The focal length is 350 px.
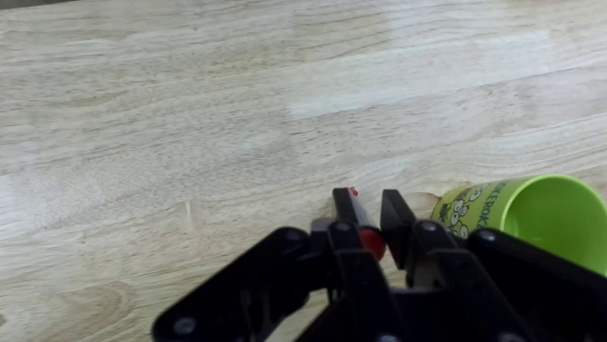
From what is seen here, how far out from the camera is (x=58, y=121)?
11.32 inches

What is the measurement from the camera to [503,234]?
0.394ft

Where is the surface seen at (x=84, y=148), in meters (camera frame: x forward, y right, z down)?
(0.288, -0.182, -0.020)

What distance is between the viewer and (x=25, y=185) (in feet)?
0.92

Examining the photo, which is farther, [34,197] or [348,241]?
[34,197]

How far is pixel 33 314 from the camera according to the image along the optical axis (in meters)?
0.27

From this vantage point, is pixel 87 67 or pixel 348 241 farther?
pixel 87 67

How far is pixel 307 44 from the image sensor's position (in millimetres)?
321

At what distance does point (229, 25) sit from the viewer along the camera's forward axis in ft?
1.03

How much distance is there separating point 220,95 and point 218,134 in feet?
0.12

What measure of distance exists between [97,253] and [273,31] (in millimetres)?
241

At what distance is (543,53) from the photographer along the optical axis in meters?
0.35

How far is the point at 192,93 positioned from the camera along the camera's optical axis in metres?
0.30

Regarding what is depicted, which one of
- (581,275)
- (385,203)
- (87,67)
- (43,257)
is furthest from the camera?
(87,67)

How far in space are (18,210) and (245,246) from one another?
181 mm

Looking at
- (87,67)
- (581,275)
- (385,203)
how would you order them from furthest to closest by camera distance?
(87,67) → (385,203) → (581,275)

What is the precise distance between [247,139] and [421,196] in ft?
0.55

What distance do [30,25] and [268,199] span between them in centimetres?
24.8

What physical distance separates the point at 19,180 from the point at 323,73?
10.51 inches

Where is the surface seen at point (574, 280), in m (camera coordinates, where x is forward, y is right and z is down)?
(0.097, 0.075, 0.030)

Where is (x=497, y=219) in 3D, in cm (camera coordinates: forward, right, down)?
(22.7, 12.6, 3.0)

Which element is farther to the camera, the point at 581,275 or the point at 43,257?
the point at 43,257

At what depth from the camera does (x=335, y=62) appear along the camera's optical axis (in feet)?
1.06
